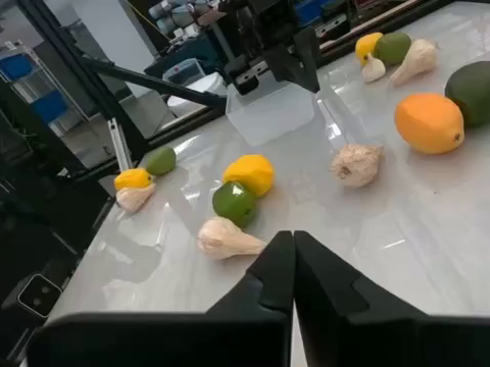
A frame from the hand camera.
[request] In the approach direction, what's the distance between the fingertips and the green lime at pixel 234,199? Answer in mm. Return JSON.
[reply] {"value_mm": 223}
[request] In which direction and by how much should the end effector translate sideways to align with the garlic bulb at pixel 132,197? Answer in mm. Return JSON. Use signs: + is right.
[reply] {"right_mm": -212}
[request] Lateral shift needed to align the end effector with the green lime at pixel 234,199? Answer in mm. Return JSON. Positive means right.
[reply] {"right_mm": -43}
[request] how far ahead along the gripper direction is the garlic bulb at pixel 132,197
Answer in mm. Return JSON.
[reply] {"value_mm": 368}
